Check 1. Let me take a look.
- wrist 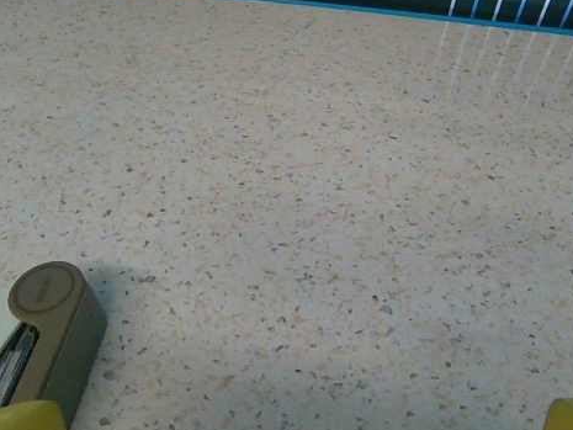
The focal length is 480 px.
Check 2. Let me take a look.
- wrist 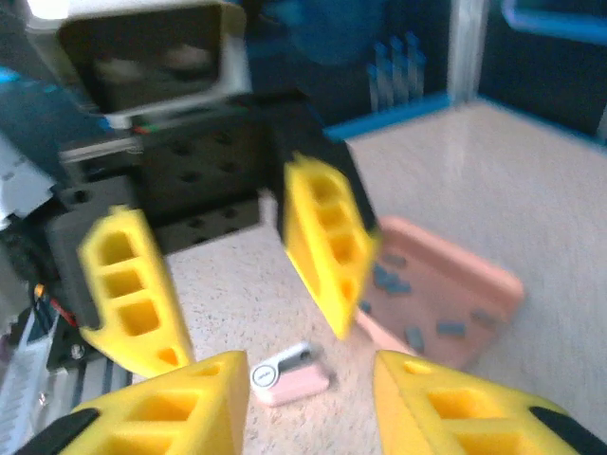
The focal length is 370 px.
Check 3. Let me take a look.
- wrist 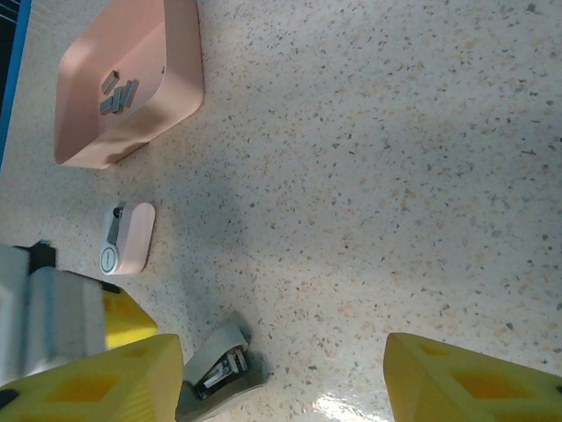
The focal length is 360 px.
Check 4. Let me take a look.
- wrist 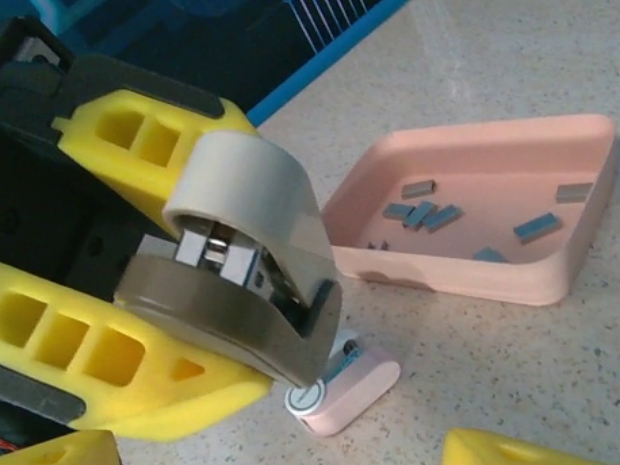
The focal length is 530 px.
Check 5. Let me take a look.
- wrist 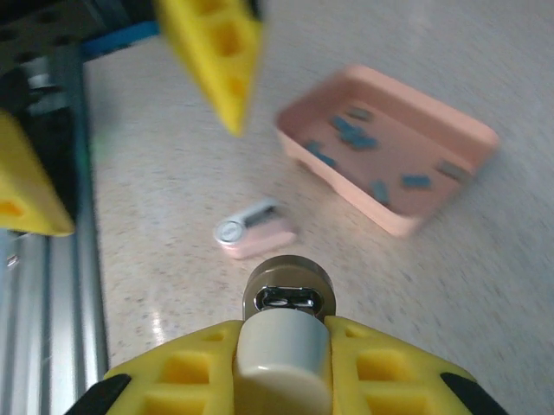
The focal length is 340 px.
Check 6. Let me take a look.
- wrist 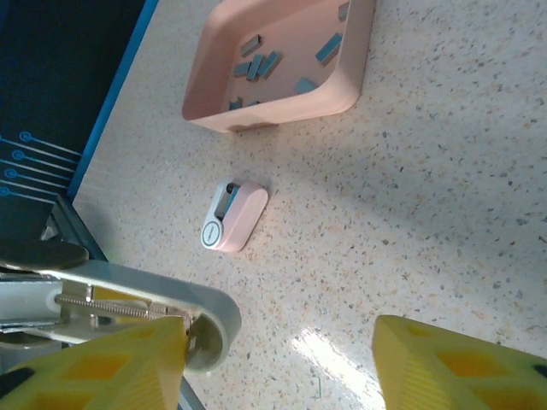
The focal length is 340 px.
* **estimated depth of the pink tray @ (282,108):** 25.3 cm
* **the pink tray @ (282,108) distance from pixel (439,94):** 10.7 cm
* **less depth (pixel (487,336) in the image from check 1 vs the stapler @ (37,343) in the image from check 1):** the stapler @ (37,343) in the image from check 1
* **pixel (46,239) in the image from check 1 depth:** 22.0 cm
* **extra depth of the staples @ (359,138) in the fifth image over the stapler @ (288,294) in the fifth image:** 27.1 cm
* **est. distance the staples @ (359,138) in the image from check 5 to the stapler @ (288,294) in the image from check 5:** 30.1 cm
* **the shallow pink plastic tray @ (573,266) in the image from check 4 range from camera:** 29.9 cm
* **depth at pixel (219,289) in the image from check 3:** 25.5 cm
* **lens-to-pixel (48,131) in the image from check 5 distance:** 39.7 cm
